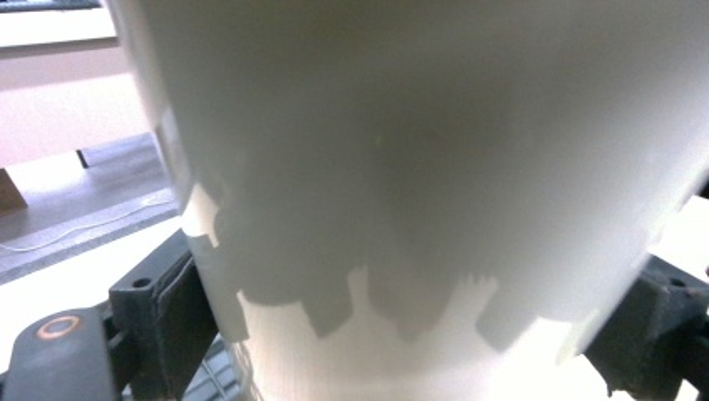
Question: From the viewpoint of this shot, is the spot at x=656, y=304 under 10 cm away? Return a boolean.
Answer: true

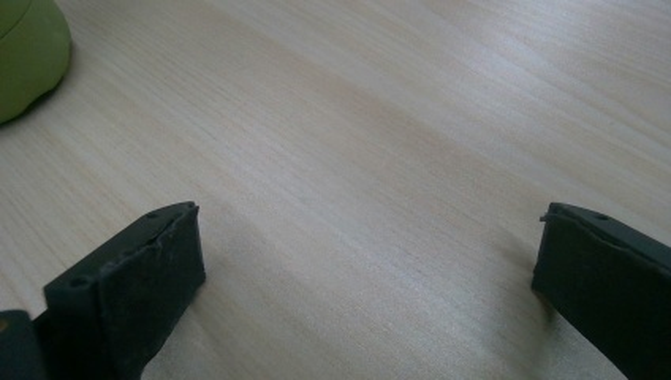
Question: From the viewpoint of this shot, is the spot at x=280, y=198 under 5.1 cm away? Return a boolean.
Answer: false

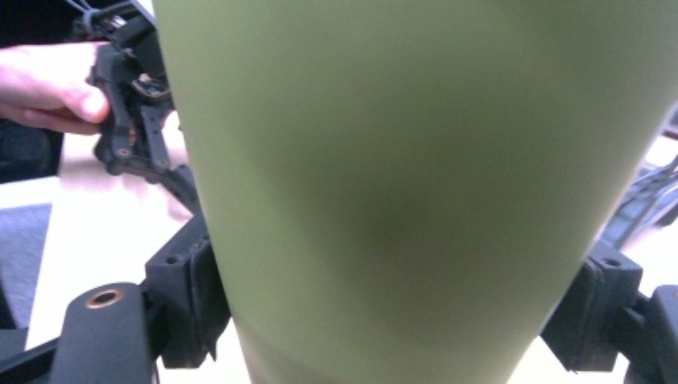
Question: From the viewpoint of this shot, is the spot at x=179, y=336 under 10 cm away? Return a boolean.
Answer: true

